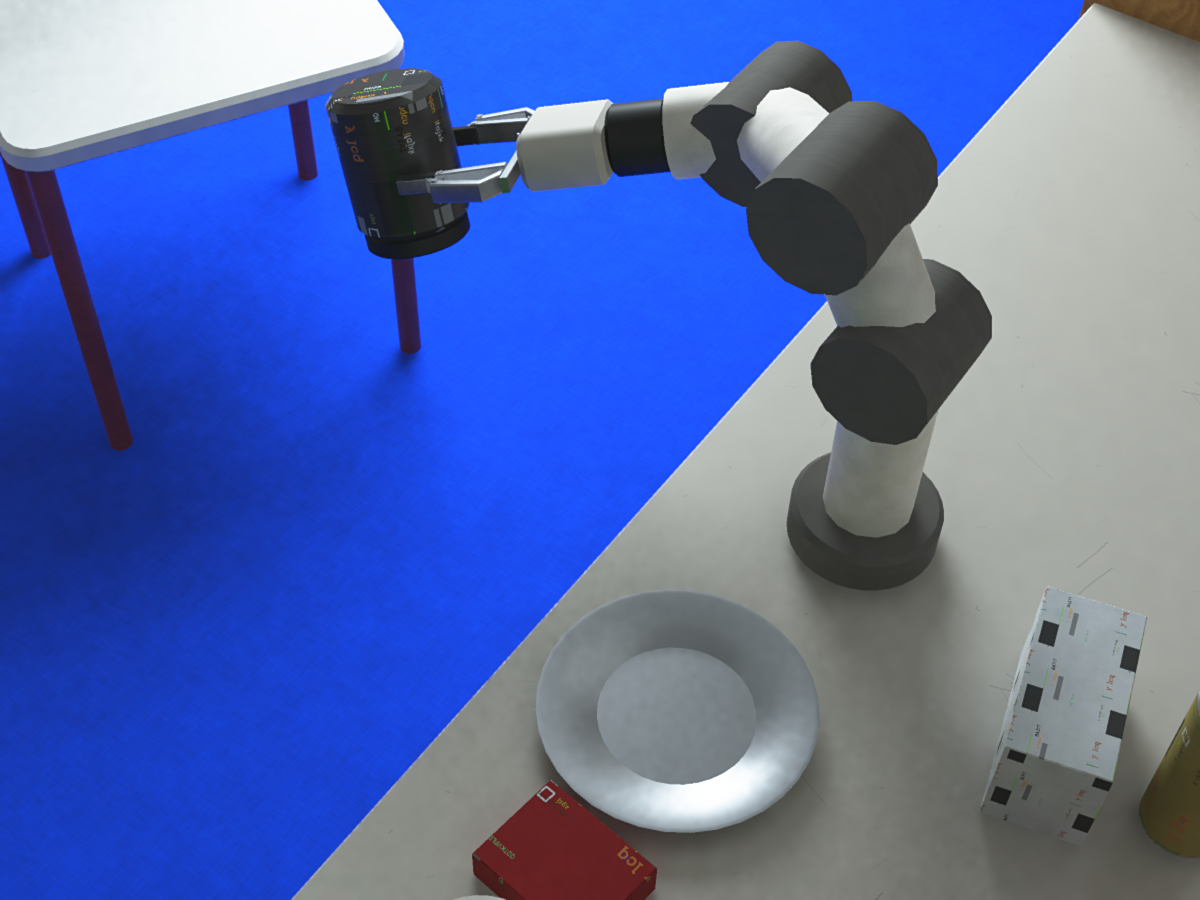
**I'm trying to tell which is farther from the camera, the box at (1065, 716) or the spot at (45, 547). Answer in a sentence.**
Measured from the camera, the farther of the box at (1065, 716) and the spot at (45, 547) is the spot at (45, 547).

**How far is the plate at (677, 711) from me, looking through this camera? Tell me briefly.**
The camera depth at the plate at (677, 711) is 108 centimeters.

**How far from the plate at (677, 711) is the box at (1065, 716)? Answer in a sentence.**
The 3D distance between the box at (1065, 716) and the plate at (677, 711) comes to 24 centimeters.

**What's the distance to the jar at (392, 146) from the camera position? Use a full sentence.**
The camera's distance to the jar at (392, 146) comes out to 117 centimeters.

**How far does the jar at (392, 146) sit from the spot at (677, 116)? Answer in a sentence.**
In the real scene, the spot at (677, 116) and the jar at (392, 146) are separated by 20 centimeters, point to point.

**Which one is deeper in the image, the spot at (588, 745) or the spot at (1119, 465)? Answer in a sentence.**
Of the spot at (1119, 465) and the spot at (588, 745), the one sitting further away is the spot at (1119, 465).

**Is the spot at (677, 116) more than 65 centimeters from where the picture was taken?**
yes

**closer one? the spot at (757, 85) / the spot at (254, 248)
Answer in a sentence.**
From the camera's viewpoint, the closer of the spot at (757, 85) and the spot at (254, 248) is the spot at (757, 85).

